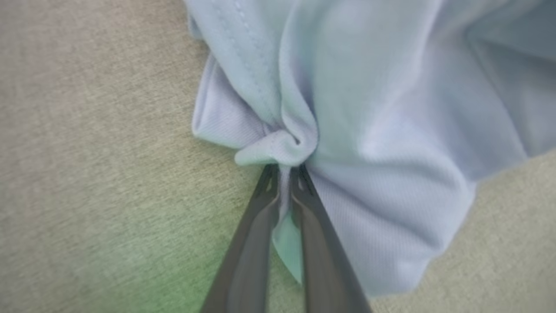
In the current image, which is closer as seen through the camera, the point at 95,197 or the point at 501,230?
the point at 95,197

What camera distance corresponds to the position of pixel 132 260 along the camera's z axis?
0.257 feet

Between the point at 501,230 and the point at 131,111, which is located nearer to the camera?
the point at 131,111

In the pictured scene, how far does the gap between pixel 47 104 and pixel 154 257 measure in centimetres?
7.7

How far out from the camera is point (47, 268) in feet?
0.241

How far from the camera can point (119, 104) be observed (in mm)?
86

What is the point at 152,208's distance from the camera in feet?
0.269

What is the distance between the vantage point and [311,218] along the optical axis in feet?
0.229

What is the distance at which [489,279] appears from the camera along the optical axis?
10.4 centimetres

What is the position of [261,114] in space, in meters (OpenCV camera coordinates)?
(-0.007, -0.016, 0.096)

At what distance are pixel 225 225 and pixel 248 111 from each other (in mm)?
50

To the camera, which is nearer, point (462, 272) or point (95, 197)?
point (95, 197)

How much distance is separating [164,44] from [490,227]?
0.189 m

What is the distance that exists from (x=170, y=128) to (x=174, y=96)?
0.55 inches

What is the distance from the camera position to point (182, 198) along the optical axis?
0.084 metres

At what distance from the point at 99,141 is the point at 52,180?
2.3cm

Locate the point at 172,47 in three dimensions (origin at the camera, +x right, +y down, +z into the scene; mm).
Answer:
(-47, -46, 94)

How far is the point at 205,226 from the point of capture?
0.084 meters

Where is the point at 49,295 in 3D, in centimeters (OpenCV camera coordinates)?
(-8.6, 5.5, 7.2)

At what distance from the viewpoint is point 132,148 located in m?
0.084
